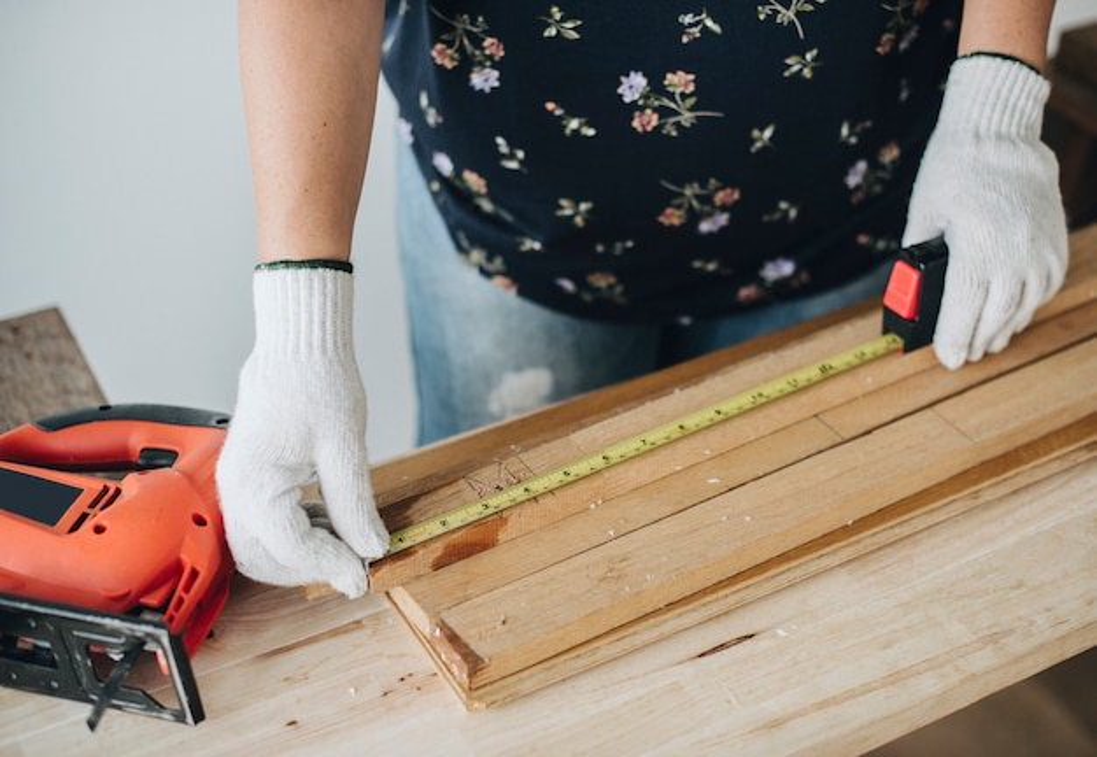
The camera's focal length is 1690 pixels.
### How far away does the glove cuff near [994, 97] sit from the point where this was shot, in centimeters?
roughly 111.4 cm

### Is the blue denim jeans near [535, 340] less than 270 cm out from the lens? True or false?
true

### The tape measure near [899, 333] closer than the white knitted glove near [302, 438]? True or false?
false

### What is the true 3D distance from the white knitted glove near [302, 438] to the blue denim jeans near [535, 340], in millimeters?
roughly 356 mm

